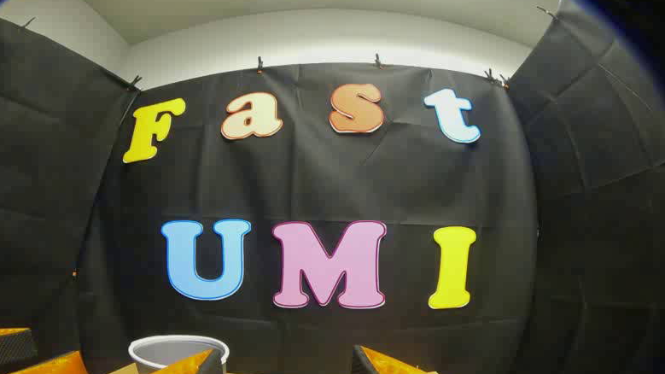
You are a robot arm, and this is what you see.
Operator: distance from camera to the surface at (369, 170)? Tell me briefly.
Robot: Approximately 946 millimeters.
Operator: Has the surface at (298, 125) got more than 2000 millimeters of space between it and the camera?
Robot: no
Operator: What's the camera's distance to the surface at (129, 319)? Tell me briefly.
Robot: About 723 millimeters.
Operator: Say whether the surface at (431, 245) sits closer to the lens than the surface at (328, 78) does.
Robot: yes
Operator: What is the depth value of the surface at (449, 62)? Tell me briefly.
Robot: 1260 millimeters from the camera.
